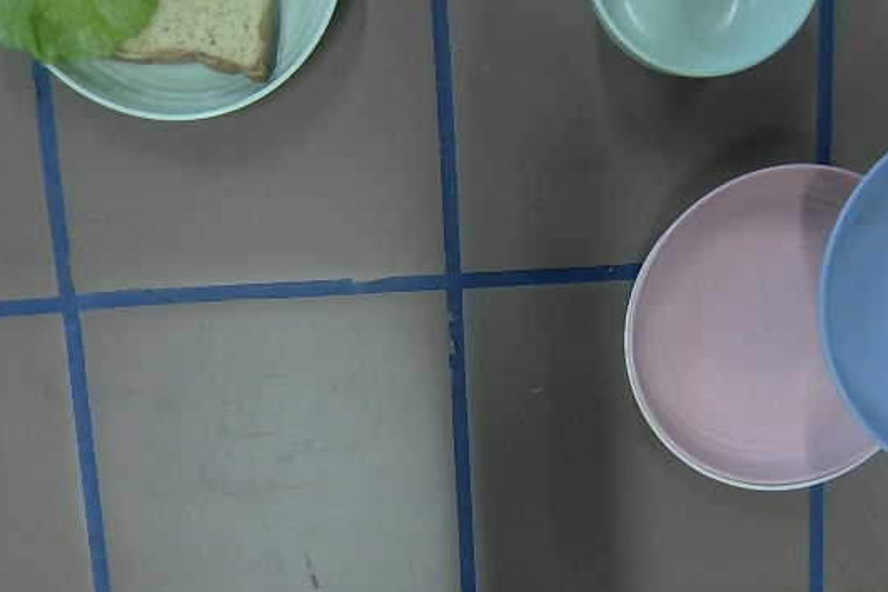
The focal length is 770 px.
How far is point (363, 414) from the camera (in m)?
0.507
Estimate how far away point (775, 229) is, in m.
0.496
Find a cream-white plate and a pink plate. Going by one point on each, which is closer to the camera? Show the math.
Cream-white plate: at (141, 90), depth ~ 46.4 cm
Pink plate: at (731, 382), depth ~ 51.1 cm
Compare the depths: 46.4 < 51.1
Closer: cream-white plate
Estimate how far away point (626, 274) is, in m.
0.504
